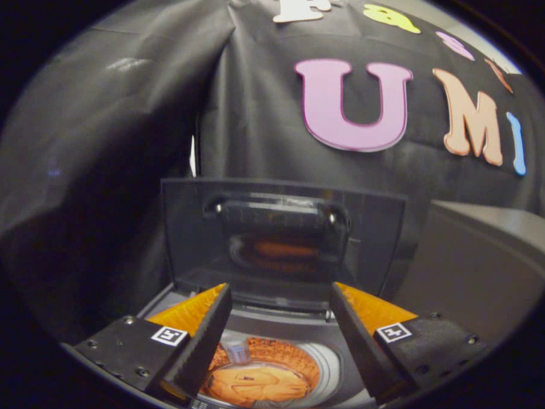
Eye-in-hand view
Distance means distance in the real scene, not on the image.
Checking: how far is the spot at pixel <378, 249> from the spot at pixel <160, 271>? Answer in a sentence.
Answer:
Measured point to point, the spot at pixel <378, 249> and the spot at pixel <160, 271> are 44.4 cm apart.
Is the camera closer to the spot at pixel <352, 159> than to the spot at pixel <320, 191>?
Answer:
No
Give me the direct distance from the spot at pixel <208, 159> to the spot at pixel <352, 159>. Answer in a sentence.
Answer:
Measured in 3D, the distance from the spot at pixel <208, 159> to the spot at pixel <352, 159> is 36.0 cm.
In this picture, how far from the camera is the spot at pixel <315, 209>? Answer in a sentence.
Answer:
Measured from the camera, the spot at pixel <315, 209> is 24.1 cm away.
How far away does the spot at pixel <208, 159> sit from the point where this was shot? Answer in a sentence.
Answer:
The camera sees the spot at pixel <208, 159> at a depth of 47.7 cm.
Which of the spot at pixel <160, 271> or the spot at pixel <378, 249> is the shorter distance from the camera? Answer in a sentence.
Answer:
Between the spot at pixel <160, 271> and the spot at pixel <378, 249>, the one that comes first in depth is the spot at pixel <378, 249>.
